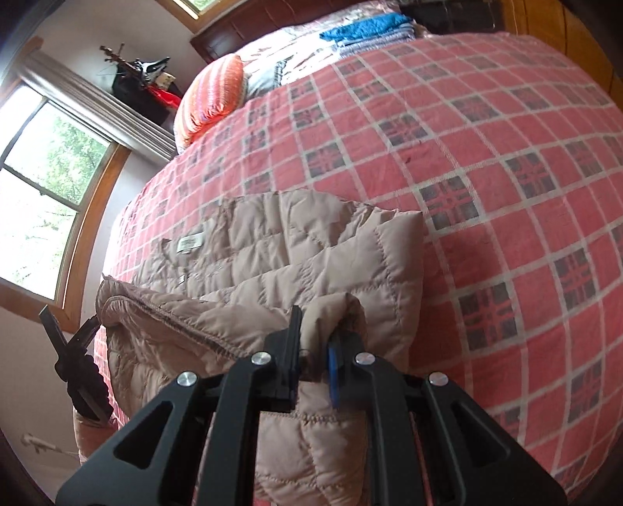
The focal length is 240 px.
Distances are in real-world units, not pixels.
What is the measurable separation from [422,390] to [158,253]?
0.439 m

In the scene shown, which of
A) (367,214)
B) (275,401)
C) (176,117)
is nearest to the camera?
(275,401)

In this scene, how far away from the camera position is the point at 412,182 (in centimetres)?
19.8

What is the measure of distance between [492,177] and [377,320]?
16.2 centimetres

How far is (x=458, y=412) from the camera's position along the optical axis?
5.2 cm

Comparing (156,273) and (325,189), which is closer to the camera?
(325,189)

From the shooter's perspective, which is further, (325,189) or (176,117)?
(176,117)

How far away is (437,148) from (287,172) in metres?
0.172

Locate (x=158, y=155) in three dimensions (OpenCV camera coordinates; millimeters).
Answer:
(-1303, -833, 1559)

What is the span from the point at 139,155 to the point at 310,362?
2245mm

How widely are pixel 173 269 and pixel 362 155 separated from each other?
30.5 centimetres

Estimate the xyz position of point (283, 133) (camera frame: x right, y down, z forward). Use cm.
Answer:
(-4.6, -17.6, 31.2)

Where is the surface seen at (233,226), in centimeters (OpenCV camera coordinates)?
(-9.6, -3.5, 26.8)

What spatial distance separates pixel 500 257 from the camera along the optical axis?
142 millimetres

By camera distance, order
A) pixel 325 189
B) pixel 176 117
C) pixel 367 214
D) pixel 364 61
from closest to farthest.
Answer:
1. pixel 367 214
2. pixel 325 189
3. pixel 364 61
4. pixel 176 117

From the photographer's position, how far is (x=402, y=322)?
0.407ft

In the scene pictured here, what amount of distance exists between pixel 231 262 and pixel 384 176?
179mm

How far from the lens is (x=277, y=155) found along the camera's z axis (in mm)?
299

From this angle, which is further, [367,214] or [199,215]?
[199,215]

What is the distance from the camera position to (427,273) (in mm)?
167

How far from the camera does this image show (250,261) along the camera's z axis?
234 millimetres

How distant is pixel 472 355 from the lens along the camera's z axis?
0.132 meters

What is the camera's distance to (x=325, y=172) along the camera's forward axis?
25.0cm
